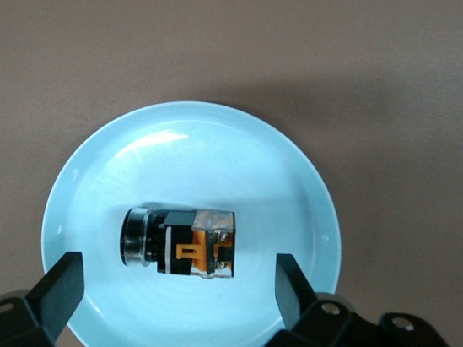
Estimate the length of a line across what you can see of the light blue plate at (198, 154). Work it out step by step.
Physical span ~ 18.0 cm
Opposite edges: (43, 224), (337, 224)
Apparent span = 337 - 43 = 294 px
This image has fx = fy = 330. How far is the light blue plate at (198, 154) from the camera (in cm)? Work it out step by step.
Depth = focal length * physical span / apparent span = 330 * 18.0 / 294 = 20.2 cm
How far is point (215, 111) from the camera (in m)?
0.20
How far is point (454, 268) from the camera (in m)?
0.21
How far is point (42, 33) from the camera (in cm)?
21.2
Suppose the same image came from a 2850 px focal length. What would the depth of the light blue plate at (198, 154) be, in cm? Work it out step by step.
Depth = focal length * physical span / apparent span = 2850 * 18.0 / 294 = 174.5 cm
